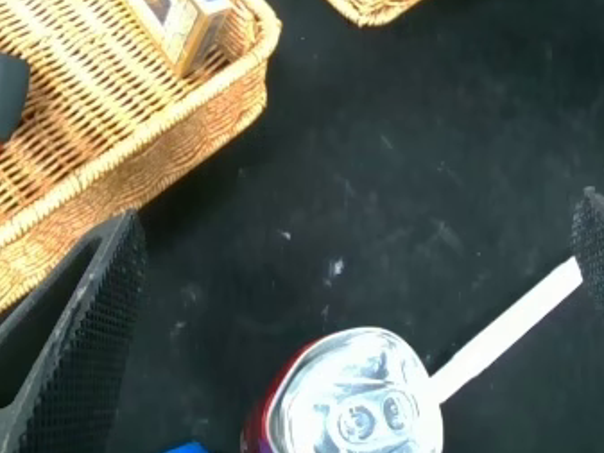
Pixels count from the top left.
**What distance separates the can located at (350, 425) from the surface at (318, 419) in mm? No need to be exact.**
9

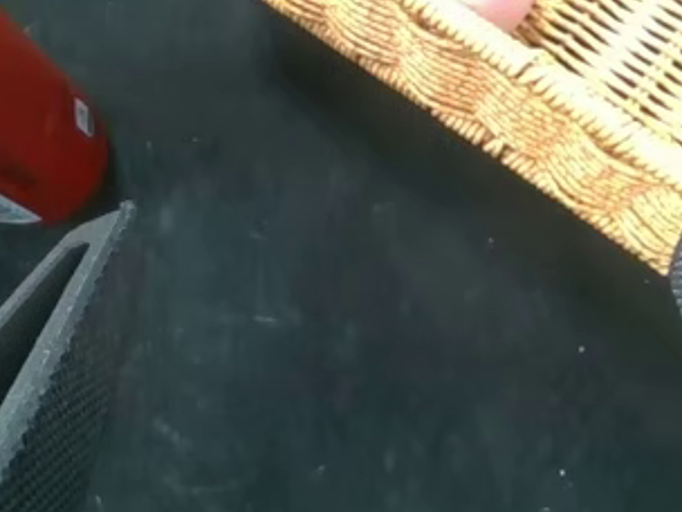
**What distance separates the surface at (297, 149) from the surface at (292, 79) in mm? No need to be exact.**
27

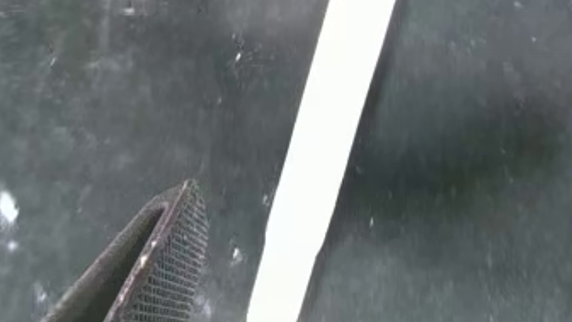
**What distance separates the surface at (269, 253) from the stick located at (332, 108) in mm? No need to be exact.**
45

